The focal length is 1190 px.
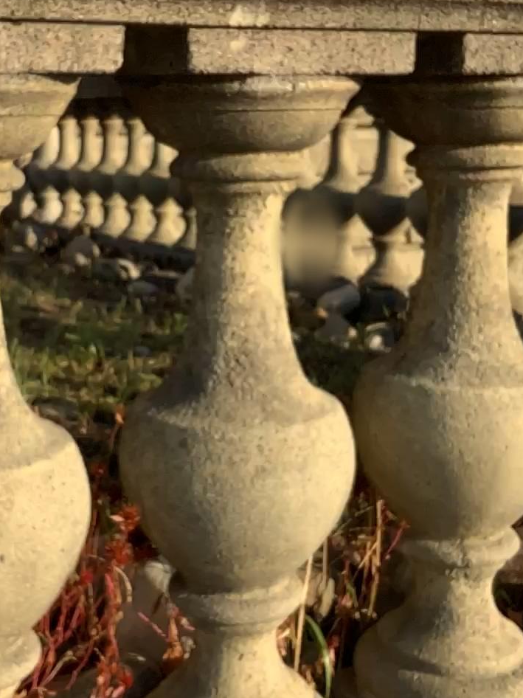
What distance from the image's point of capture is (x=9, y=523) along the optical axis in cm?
84

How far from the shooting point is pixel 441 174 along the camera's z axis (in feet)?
3.60

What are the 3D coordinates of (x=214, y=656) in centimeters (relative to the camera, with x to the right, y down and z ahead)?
(-4, 27, 105)

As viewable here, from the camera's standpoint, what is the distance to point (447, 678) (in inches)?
45.6

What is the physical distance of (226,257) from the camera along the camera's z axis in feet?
3.14

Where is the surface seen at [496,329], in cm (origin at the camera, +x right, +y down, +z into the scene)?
(22, -2, 113)

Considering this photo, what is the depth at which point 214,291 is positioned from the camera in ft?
3.19

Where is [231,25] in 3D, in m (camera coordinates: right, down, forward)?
(-0.02, -0.23, 0.85)

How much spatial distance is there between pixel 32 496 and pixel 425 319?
45cm

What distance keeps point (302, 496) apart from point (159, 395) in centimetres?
15

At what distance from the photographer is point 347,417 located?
1.18 meters

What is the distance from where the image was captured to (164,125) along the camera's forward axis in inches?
37.2

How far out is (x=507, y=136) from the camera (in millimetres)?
1065

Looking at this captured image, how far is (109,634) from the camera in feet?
3.39
